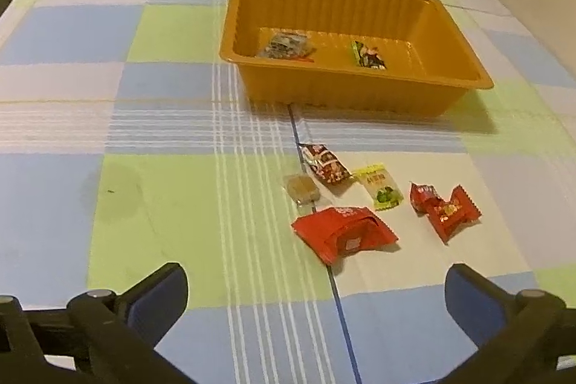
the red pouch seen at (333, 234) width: 3.5 cm
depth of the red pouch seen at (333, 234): 31.8 cm
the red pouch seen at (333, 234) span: 5.8 cm
